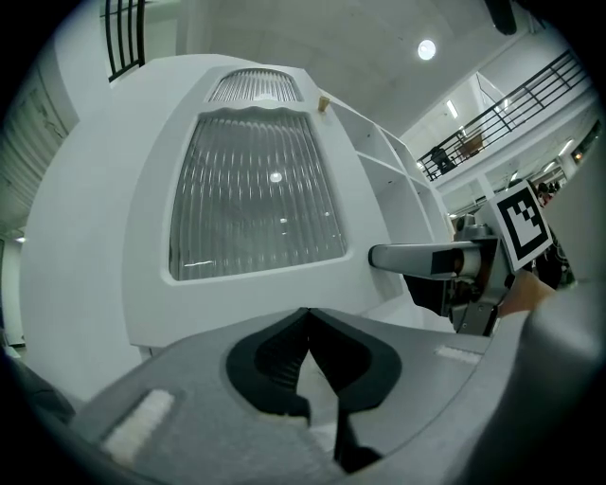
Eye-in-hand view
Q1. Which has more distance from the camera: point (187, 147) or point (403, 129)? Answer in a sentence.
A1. Of point (403, 129) and point (187, 147), the more distant from the viewpoint is point (403, 129).

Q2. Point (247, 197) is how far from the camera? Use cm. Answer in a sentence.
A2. Relative to the camera, point (247, 197) sits at a depth of 15.0 centimetres.

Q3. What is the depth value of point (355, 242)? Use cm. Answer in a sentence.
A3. The picture puts point (355, 242) at a depth of 16.0 centimetres.

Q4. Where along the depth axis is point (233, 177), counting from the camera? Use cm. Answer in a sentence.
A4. Point (233, 177) is at a depth of 14.9 centimetres.

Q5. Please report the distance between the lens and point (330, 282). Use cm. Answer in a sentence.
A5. The range from the camera to point (330, 282) is 14.3 centimetres.

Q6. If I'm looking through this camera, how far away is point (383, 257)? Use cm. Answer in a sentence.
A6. The scene depth at point (383, 257) is 14.0 centimetres.

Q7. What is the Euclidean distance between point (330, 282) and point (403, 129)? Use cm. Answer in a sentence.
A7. The actual distance between point (330, 282) and point (403, 129) is close to 589.3 centimetres.

